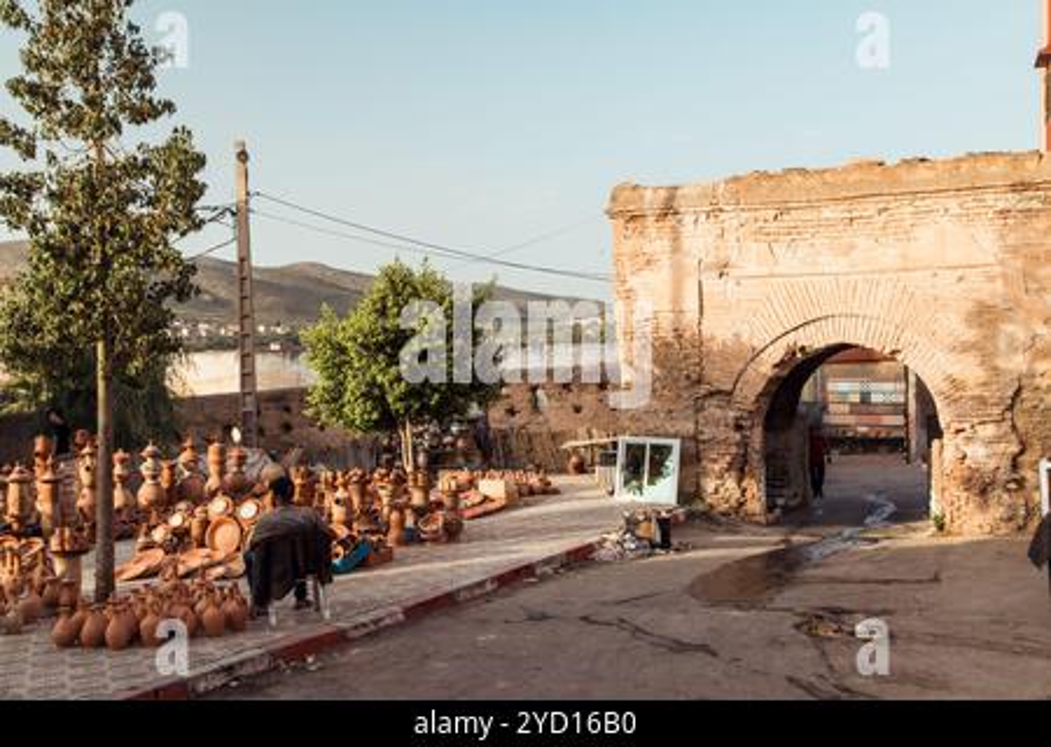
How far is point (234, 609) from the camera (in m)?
8.398
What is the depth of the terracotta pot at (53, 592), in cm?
931.2
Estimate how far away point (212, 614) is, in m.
8.242
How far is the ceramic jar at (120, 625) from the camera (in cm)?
792.6
